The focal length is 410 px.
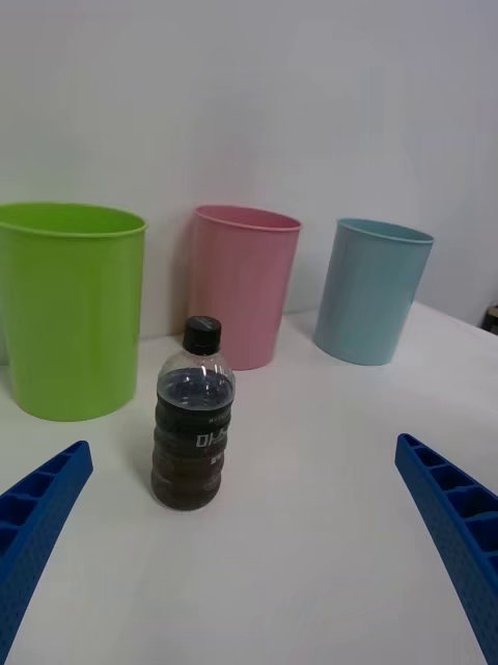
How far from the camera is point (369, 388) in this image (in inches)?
25.19

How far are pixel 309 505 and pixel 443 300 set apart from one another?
40.66 inches

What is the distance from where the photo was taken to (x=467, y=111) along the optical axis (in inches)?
36.27

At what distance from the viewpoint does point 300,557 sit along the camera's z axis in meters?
0.351

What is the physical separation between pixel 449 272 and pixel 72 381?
110.6cm

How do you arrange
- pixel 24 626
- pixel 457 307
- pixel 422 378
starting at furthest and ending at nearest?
pixel 457 307 → pixel 422 378 → pixel 24 626

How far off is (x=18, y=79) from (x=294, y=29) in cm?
39.9

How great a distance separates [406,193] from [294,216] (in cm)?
33.4

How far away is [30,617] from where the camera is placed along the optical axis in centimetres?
28.3

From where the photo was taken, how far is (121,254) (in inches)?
16.49

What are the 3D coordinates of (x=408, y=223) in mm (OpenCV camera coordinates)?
(386, -265, 974)

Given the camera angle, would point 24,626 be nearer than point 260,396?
Yes

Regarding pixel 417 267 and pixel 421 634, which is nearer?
pixel 421 634

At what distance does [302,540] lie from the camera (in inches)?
14.45

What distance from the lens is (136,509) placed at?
0.378 m

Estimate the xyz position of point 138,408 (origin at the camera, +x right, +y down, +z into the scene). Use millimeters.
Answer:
(-139, 94, 518)

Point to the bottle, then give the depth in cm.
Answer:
(194, 416), 33.5 cm

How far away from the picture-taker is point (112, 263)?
415 millimetres
